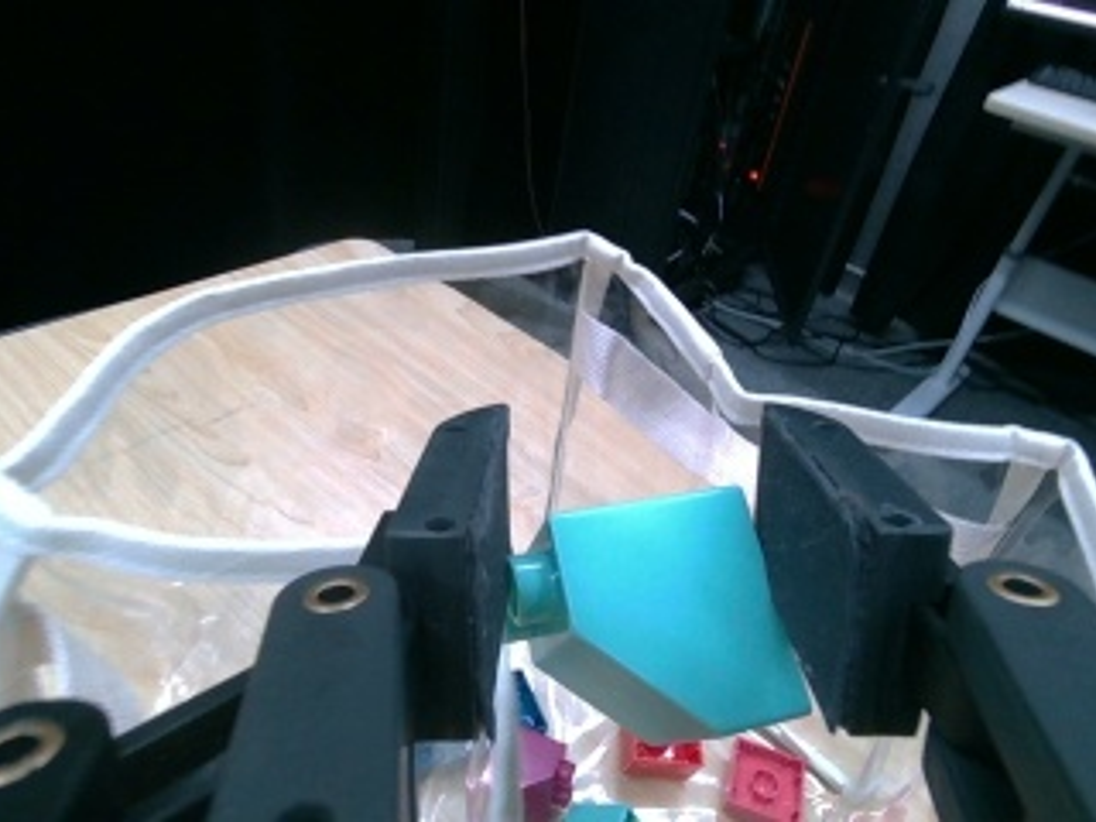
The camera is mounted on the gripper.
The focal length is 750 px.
Width-wise, the teal toy block at pixel (642, 611) comes in at 3 centimeters.
The camera is separated from the teal toy block at pixel (642, 611) by 10 centimeters.
